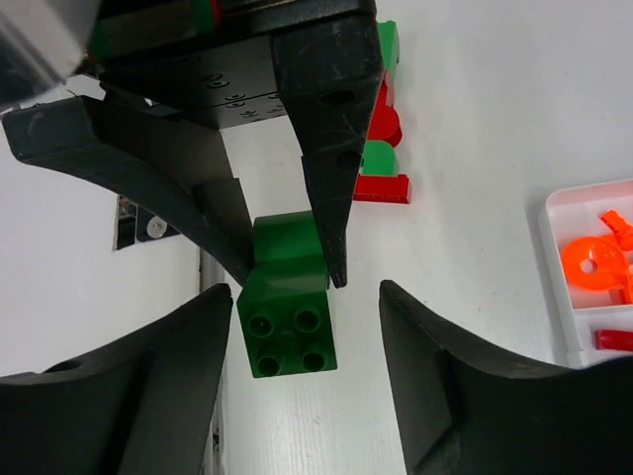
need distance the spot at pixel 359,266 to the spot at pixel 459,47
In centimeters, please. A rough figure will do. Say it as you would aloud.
twenty-eight centimetres
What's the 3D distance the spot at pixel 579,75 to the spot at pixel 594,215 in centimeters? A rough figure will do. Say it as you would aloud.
fifteen centimetres
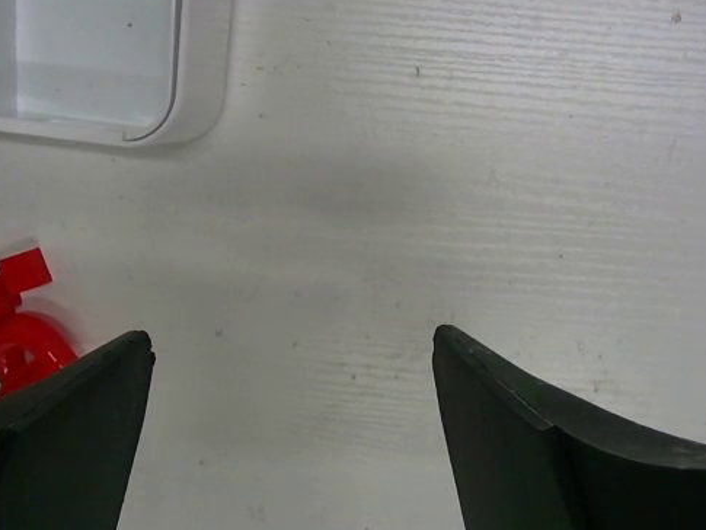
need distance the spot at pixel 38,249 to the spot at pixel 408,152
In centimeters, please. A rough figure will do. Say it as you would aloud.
sixteen centimetres
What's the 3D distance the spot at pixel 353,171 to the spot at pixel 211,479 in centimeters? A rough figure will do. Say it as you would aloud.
fifteen centimetres
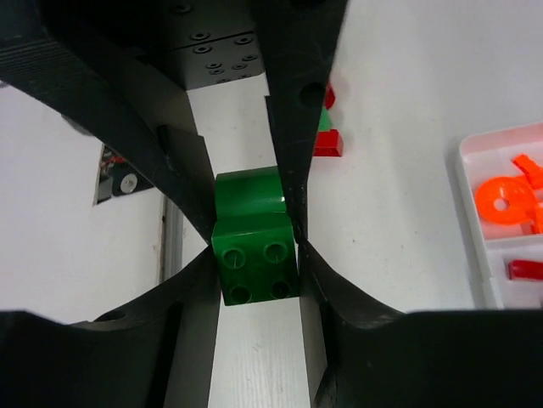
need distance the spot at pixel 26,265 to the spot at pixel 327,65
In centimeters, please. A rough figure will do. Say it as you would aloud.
sixty centimetres
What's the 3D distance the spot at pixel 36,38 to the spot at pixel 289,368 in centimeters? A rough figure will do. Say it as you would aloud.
thirty-four centimetres
